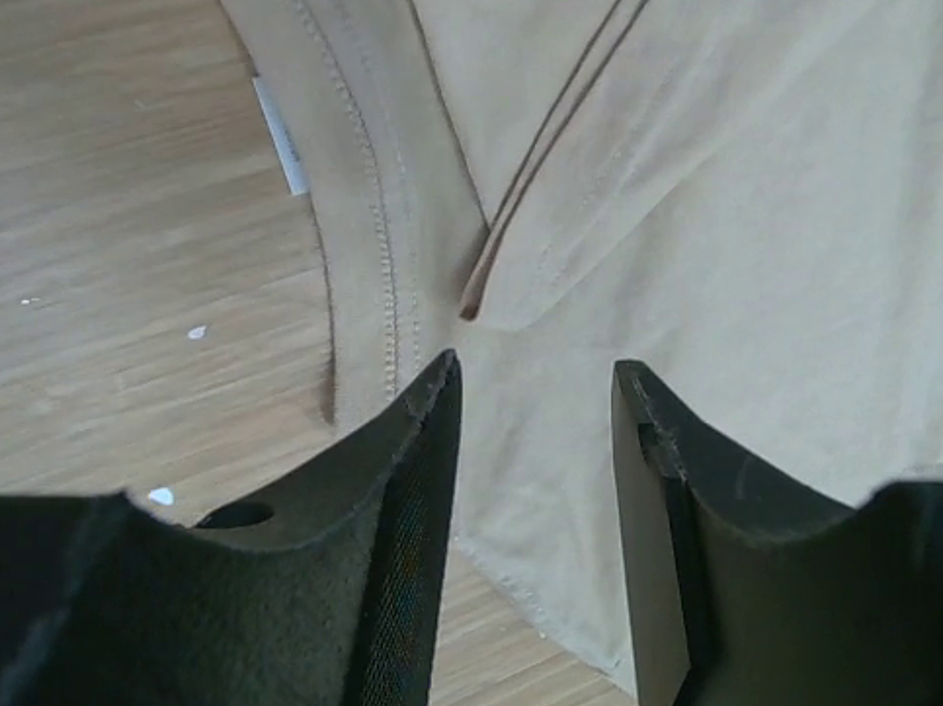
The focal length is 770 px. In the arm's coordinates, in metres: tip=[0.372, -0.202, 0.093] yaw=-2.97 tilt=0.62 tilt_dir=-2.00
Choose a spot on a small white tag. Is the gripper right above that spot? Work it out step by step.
Small white tag: pixel (280, 135)
Going straight down, the gripper lands at: (447, 249)
Error right in the picture: about -0.039 m
Error up in the picture: about 0.034 m
Picture right, in the arm's axes = (cos(yaw), sin(yaw)) = (cos(-2.97), sin(-2.97)) = (-0.985, -0.171)
Picture up, in the arm's axes = (-sin(yaw), cos(yaw)) = (0.171, -0.985)
Move = error right * picture right + error up * picture up = -0.039 * (-0.985, -0.171) + 0.034 * (0.171, -0.985) = (0.044, -0.027) m
Target = tip + move = (0.372, -0.202) + (0.044, -0.027) = (0.416, -0.229) m
Distance to move = sqrt(0.044^2 + (-0.027)^2) = 0.052 m
Lined up (within 0.02 m)? 0.052 >= 0.02, so no
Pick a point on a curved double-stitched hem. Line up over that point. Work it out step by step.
Curved double-stitched hem: pixel (377, 201)
Going straight down, the gripper lands at: (447, 249)
Error right in the picture: about -0.018 m
Error up in the picture: about 0.015 m
Picture right, in the arm's axes = (cos(yaw), sin(yaw)) = (cos(-2.97), sin(-2.97)) = (-0.985, -0.171)
Picture up, in the arm's axes = (-sin(yaw), cos(yaw)) = (0.171, -0.985)
Move = error right * picture right + error up * picture up = -0.018 * (-0.985, -0.171) + 0.015 * (0.171, -0.985) = (0.020, -0.012) m
Target = tip + move = (0.372, -0.202) + (0.020, -0.012) = (0.392, -0.214) m
Distance to move = sqrt(0.020^2 + (-0.012)^2) = 0.023 m
Lined up already (within 0.02 m)? 0.023 >= 0.02, so no
